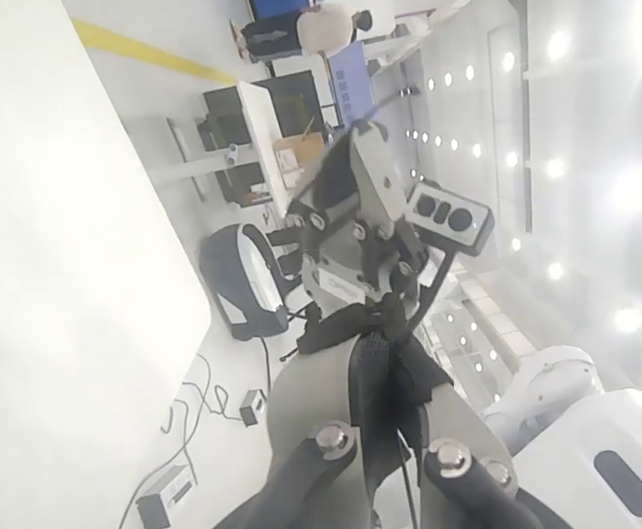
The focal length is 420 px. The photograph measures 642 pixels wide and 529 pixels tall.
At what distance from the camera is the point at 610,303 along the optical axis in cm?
449.9

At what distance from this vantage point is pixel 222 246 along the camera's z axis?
8.509 feet

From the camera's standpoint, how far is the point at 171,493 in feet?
5.11

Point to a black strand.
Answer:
[411,513]

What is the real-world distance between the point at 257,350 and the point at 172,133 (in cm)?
145.0

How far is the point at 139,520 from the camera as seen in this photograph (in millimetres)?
1462

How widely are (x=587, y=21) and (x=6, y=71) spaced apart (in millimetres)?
5651

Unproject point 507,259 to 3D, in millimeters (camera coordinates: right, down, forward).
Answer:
(3088, -59, 6558)

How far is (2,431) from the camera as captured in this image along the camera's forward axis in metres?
0.36

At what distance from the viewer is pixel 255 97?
2355 mm

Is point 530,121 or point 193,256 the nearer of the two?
point 193,256

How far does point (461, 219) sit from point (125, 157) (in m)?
0.58

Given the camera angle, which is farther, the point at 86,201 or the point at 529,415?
the point at 86,201

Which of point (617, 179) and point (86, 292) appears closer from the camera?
point (86, 292)

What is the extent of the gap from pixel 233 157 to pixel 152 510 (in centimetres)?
154.8

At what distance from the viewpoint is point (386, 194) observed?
0.22 metres

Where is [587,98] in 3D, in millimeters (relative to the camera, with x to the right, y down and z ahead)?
(3012, -1818, 4644)

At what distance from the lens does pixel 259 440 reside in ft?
8.63
